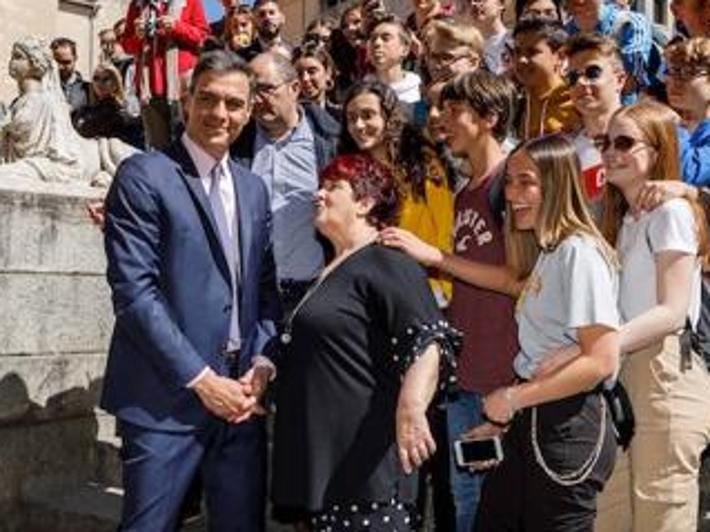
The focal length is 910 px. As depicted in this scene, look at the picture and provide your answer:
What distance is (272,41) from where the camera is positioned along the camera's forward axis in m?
7.69

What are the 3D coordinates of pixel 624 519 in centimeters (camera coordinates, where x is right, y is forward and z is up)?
(89, 300, -83)

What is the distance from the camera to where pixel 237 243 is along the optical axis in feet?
11.5

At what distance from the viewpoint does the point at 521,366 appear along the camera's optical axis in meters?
3.03

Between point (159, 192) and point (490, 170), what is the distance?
4.19 feet

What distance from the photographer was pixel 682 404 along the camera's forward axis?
2.94 m

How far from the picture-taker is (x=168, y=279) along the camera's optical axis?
10.9 ft

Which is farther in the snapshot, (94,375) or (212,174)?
(94,375)

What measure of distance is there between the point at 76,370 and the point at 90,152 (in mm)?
1571

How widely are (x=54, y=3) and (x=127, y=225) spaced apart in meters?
26.3

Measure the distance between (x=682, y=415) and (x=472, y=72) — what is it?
4.99 feet

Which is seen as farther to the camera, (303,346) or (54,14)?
(54,14)

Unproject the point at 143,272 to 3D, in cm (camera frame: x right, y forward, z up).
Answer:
(-75, 322, -2)

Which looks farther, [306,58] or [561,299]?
[306,58]

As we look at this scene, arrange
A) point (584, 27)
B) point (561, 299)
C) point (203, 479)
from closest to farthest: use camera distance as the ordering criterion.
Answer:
point (561, 299) < point (203, 479) < point (584, 27)

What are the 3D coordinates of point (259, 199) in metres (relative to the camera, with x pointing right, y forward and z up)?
(-0.38, 3.62, 0.27)

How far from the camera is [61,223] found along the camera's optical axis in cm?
563

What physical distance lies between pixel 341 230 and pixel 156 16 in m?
5.23

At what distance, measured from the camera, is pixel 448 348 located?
2.91 meters

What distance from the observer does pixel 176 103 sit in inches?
306

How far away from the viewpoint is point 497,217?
3.45 metres

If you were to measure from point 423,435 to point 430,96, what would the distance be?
6.47 ft

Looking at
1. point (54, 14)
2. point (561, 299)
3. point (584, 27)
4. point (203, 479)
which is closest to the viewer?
point (561, 299)
